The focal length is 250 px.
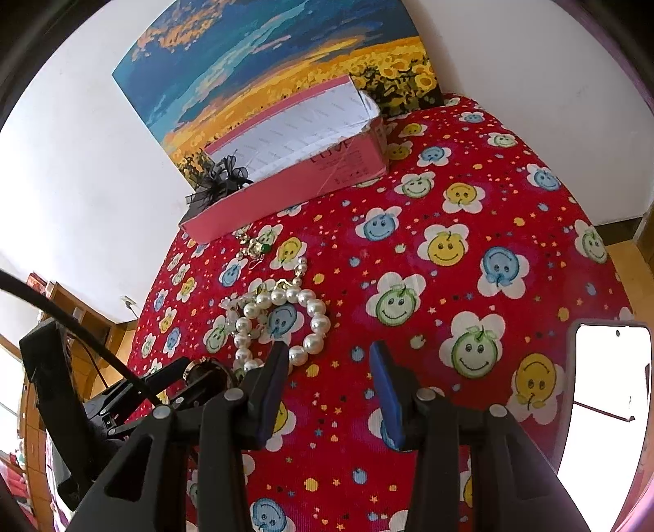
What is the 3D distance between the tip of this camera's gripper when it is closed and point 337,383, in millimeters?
25

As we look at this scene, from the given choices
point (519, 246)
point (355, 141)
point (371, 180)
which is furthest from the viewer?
point (371, 180)

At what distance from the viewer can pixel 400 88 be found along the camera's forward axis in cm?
26.8

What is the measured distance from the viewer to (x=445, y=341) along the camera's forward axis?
0.411 ft

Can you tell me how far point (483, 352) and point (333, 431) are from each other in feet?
0.305

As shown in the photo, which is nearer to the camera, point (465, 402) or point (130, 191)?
point (465, 402)

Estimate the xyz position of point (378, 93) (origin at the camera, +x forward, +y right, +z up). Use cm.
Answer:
(28.1, 7.2, 27.5)

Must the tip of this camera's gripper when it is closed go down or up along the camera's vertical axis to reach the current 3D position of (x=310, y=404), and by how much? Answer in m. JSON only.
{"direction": "down", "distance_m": 0.036}

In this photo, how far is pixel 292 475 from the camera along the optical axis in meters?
0.117

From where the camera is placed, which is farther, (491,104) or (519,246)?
(491,104)

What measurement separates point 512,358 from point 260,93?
43.2 centimetres

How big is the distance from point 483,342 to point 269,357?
10.9cm

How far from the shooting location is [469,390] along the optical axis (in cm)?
10.5

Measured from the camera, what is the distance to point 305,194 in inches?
9.86

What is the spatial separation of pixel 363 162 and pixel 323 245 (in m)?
0.092

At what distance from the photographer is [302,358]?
0.154 m

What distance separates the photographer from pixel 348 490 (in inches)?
3.98

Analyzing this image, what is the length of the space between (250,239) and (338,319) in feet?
0.519

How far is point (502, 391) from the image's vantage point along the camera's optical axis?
95 millimetres

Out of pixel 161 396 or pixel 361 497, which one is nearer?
pixel 361 497

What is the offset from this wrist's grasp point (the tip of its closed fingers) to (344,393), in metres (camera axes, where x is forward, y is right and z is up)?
(0.005, 0.008, -0.026)

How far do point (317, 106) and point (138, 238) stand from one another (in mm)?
730

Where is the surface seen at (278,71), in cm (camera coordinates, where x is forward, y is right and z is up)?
(26.5, -7.3, 31.1)

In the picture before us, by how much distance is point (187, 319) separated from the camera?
0.822 ft

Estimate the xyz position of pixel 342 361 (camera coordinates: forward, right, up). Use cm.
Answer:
(14.7, 0.9, -4.7)

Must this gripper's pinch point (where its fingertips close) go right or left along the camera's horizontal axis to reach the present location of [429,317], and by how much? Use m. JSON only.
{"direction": "right", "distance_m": 0.058}

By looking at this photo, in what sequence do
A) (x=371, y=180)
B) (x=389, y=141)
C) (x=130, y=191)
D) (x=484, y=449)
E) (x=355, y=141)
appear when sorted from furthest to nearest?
(x=130, y=191) > (x=389, y=141) > (x=371, y=180) > (x=355, y=141) > (x=484, y=449)
